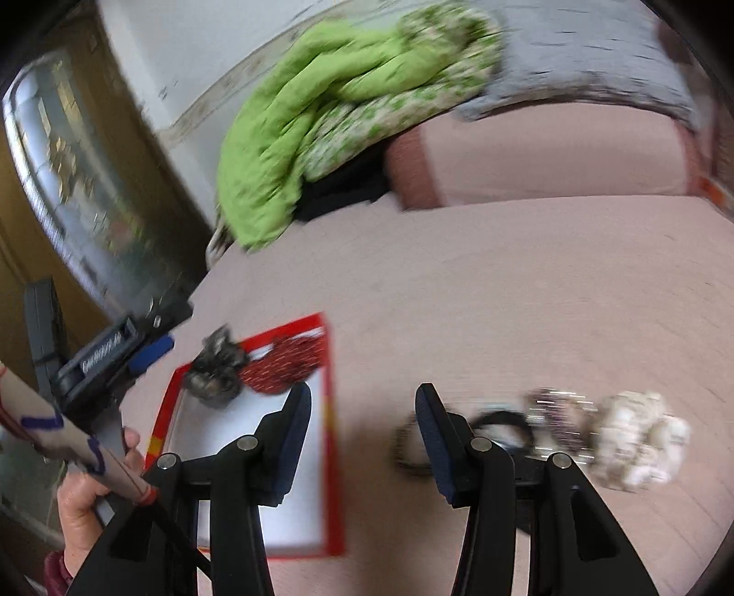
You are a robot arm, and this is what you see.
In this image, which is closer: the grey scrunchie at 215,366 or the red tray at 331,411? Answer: the red tray
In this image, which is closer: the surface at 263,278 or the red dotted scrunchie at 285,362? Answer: the red dotted scrunchie at 285,362
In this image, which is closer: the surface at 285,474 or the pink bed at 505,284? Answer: the surface at 285,474
